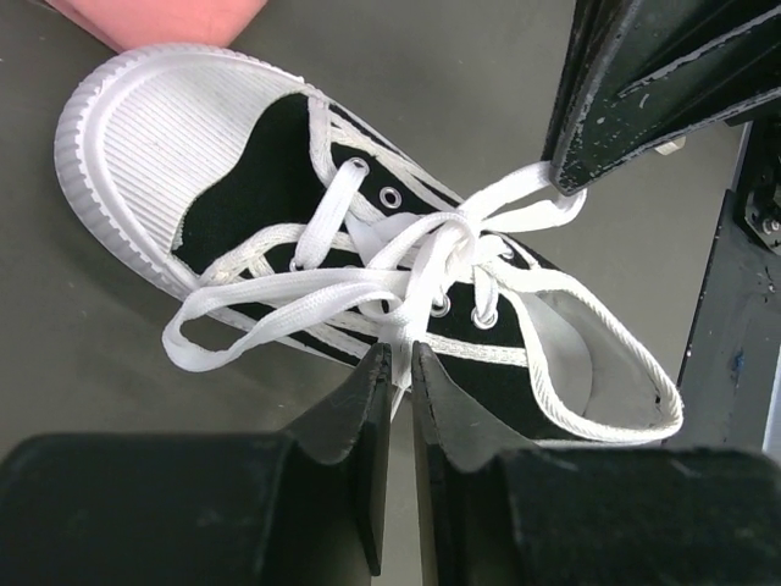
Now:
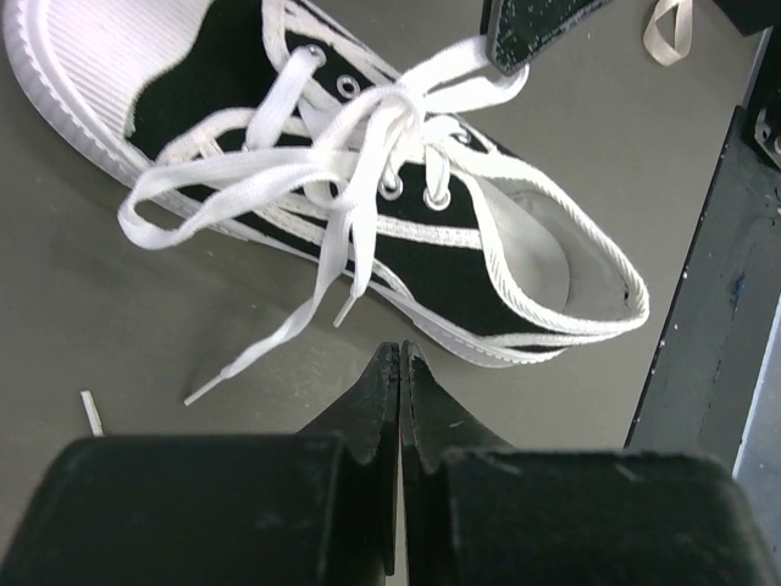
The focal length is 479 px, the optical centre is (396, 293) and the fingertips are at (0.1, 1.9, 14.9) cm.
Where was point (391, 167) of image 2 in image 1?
[441, 287]
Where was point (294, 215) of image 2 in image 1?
[340, 331]
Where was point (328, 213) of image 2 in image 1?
[378, 329]
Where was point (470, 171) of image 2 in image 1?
[515, 289]
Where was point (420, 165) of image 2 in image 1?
[468, 285]
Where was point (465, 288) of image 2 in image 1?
[507, 402]
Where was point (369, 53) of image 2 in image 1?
[408, 161]
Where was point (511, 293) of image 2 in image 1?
[554, 407]
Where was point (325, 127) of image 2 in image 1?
[379, 246]
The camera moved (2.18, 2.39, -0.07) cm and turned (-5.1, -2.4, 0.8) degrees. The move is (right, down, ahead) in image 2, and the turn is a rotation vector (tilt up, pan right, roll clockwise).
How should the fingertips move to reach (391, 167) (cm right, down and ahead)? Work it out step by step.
In image 1: (441, 287)
Lens distortion: small
Corrected for the turn = (441, 287) rotated by (5.1, 2.4, -0.8) degrees = (461, 243)
Shift in y = 243 − 167 = 76 px
Pixels from centre = 243 − 293 = -50 px
Depth = (focal length × move down − pixels from centre × move ahead) ÷ shift = (479 × 2.39 − (-50) × (-0.07)) ÷ 76 = (1144.81 − 3.5) ÷ 76 = 1141.31 ÷ 76 = 15.0 cm
Right of the camera = (x − centre x) × depth ÷ focal length = (391 − 396) × 15.0 ÷ 479 = -0.2 cm
Down from the camera = (y − centre y) × depth ÷ focal length = (167 − 293) × 15.0 ÷ 479 = -3.9 cm
Offset = (right, down, depth) − fingertips = (-0.2, -3.9, 15.0) − (0.1, 1.9, 14.9) = (-0.3, -5.8, 0.1) cm
Would the fingertips close on that exact spot? no
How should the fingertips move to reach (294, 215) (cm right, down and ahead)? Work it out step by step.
In image 1: (340, 331)
Lens distortion: small
Corrected for the turn = (340, 331) rotated by (5.1, 2.4, -0.8) degrees = (361, 289)
Shift in y = 289 − 215 = 74 px
Pixels from centre = 289 − 293 = -4 px
Depth = (focal length × move down − pixels from centre × move ahead) ÷ shift = (479 × 2.39 − (-4) × (-0.07)) ÷ 74 = (1144.81 − 0.28) ÷ 74 = 1144.53 ÷ 74 = 15.5 cm
Right of the camera = (x − centre x) × depth ÷ focal length = (294 − 396) × 15.5 ÷ 479 = -3.3 cm
Down from the camera = (y − centre y) × depth ÷ focal length = (215 − 293) × 15.5 ÷ 479 = -2.5 cm
Offset = (right, down, depth) − fingertips = (-3.3, -2.5, 15.5) − (0.1, 1.9, 14.9) = (-3.4, -4.4, 0.6) cm
Would the fingertips close on that exact spot? no
